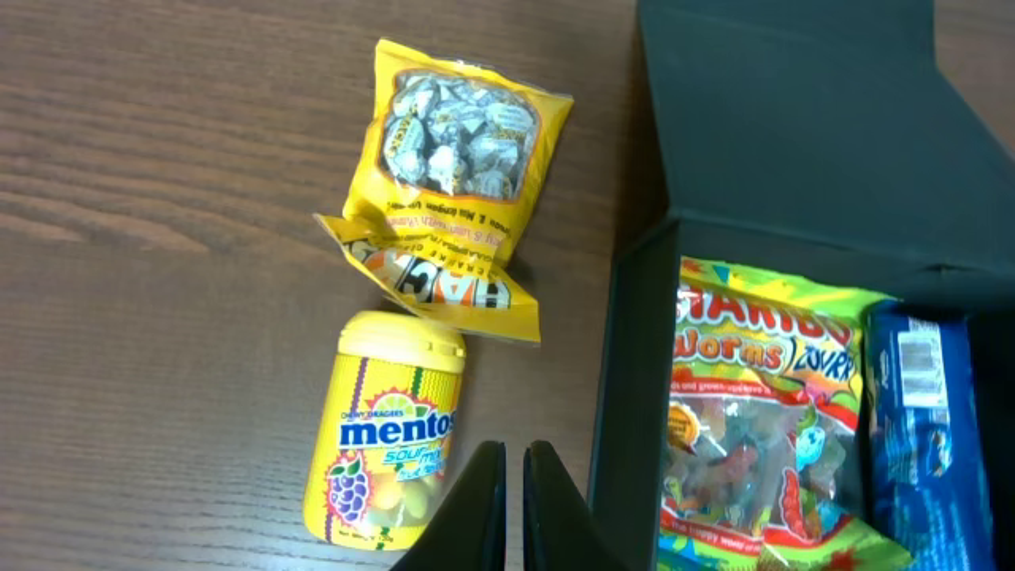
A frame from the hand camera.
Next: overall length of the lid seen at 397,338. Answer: 5.2 cm
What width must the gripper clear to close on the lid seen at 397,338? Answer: 1.9 cm
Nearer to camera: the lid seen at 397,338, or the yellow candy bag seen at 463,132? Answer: the lid
